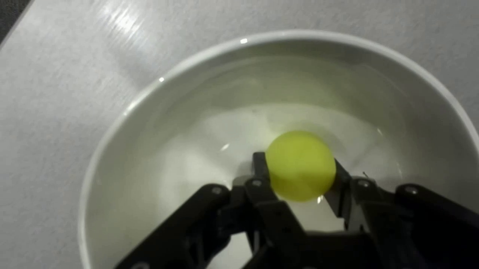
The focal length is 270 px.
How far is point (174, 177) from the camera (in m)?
0.165
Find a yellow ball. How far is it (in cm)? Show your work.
Location: (300, 160)
Opposite edges: (293, 131), (309, 200)
Apparent size = √((309 - 293)² + (200 - 131)²) = 71 px
True size ≈ 4.0 cm
Distance = focal length · true size / apparent size = 270 · 4.0 / 71 = 15.2 cm
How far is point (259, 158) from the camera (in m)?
0.155
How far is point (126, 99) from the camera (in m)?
0.174
